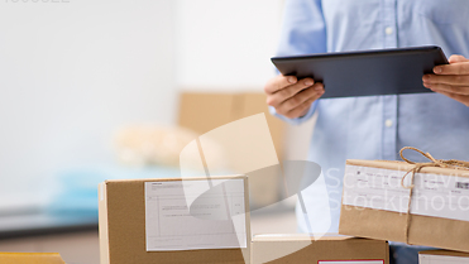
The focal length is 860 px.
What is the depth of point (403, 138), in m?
1.397
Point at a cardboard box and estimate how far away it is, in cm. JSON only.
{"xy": [435, 206], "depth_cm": 112.3}
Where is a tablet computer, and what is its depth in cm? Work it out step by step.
Location: (365, 71)
Edges: (281, 72), (446, 63)
Size in pixels = sqrt((446 - 281)^2 + (72 - 63)^2) = 165 px
Actual size: about 23.8 cm
Depth = focal length * actual size / size in pixels = 860 * 23.8 / 165 = 124.0 cm
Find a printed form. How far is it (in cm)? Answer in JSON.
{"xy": [422, 193], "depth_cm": 113.1}
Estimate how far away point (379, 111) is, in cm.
140.9
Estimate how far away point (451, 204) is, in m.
1.111
